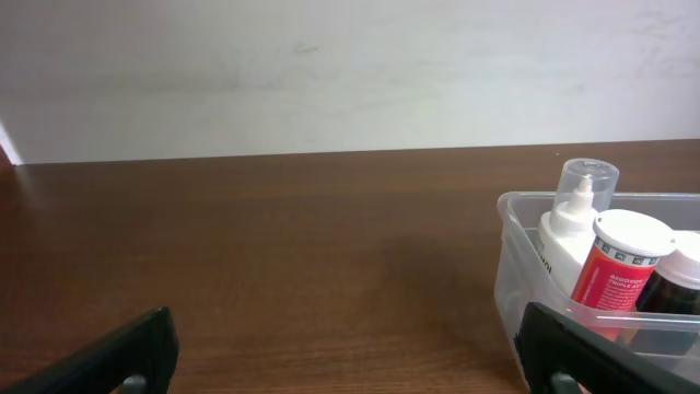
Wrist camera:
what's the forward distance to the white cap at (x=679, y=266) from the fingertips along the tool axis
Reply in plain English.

9.3 cm more.

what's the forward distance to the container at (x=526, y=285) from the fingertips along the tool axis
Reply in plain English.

12.3 cm more.

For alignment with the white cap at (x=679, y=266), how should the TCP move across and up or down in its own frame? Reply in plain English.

Go 18.8 cm right and 5.1 cm down.

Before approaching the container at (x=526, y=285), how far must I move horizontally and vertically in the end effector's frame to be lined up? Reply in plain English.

Move the gripper 12.2 cm right and 9.0 cm down.

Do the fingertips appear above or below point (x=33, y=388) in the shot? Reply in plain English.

The fingertips appear above point (x=33, y=388) in the shot.

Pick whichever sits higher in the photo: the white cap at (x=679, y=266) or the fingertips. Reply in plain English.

The white cap at (x=679, y=266) is higher in the photo.

